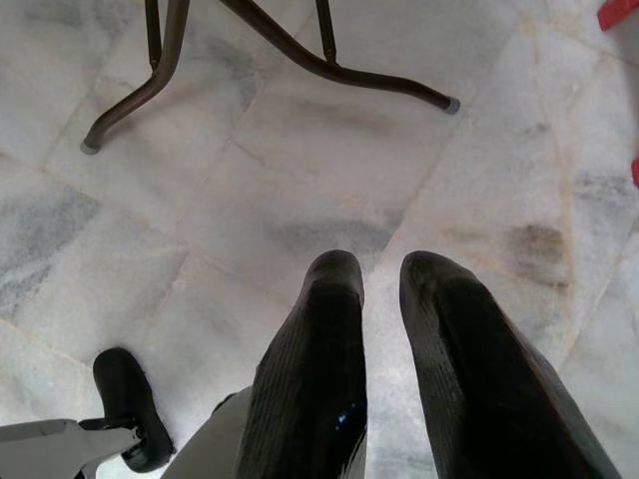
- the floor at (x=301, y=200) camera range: 68.5 centimetres
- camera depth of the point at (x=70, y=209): 70.6 centimetres
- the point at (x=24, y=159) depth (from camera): 72.7 centimetres
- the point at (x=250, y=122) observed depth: 71.1 centimetres
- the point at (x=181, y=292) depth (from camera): 67.1 centimetres
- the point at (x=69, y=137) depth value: 72.9 centimetres
